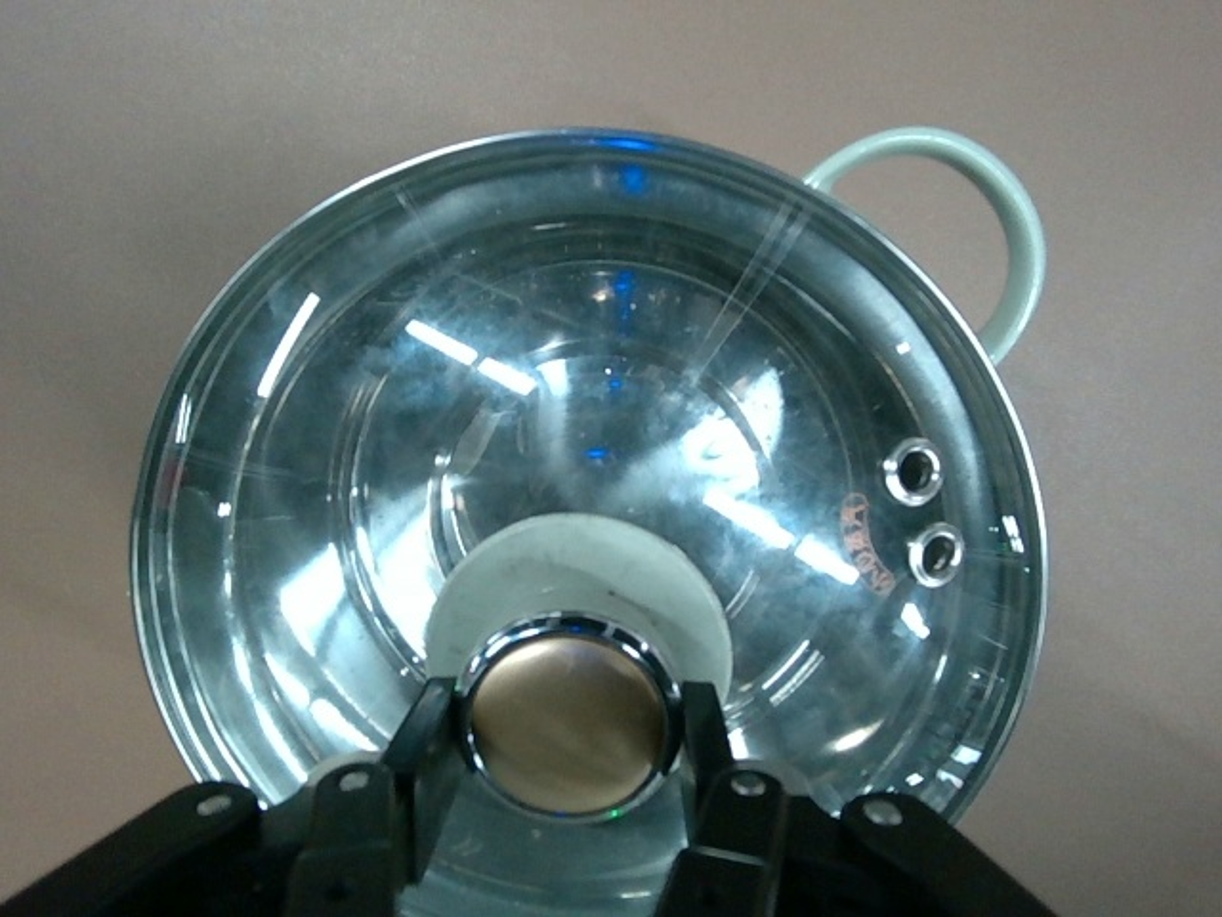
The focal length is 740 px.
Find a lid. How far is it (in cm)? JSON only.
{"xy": [634, 329], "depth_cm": 23.8}
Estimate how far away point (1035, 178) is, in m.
0.30
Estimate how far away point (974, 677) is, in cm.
21.1
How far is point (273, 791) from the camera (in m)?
0.22
